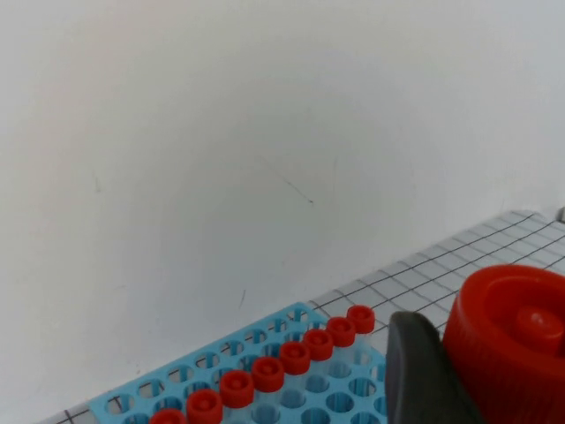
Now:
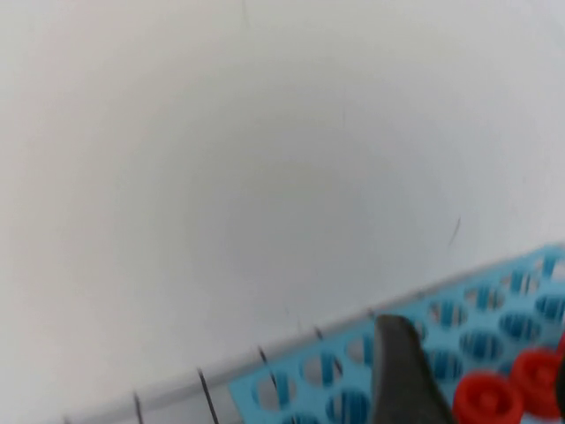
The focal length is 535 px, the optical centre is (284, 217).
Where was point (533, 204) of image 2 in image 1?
[293, 275]
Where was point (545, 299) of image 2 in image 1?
[288, 335]
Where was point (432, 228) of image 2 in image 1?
[229, 293]
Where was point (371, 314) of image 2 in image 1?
[189, 355]
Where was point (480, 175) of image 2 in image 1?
[257, 258]
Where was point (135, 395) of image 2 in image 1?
out of view
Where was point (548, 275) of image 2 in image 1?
[295, 320]
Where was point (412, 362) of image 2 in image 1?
on the gripper
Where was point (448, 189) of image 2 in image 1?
[237, 268]
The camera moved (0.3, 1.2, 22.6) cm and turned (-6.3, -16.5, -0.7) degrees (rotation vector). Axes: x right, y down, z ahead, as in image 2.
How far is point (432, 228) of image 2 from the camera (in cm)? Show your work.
Match in image 1: (229, 293)
Lens distortion: small
Corrected for the turn = (229, 293) rotated by (6.3, 16.5, 0.7) degrees = (384, 234)
Disparity in x = 384 - 432 = -48 px
Pixels from centre = 384 - 284 = 100 px
Depth = (focal length × move right - pixels from centre × move ahead) / disparity = (535 × 0.3 - 100 × 22.6) / (-48) = (160.5 - 2260) / (-48) = -2099.5 / (-48) = 43.7 cm
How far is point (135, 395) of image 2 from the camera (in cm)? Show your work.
Match in image 1: out of view, so can't triangulate
Depth by eye ≈ 43.5 cm
